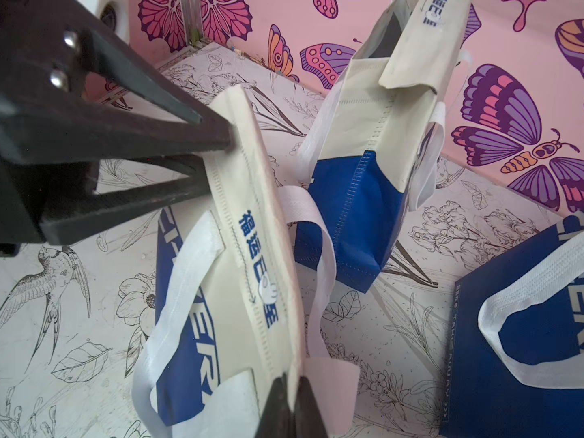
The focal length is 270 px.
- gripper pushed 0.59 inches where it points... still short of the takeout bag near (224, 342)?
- Yes
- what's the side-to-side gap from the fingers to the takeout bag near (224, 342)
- 1.3 inches to the left
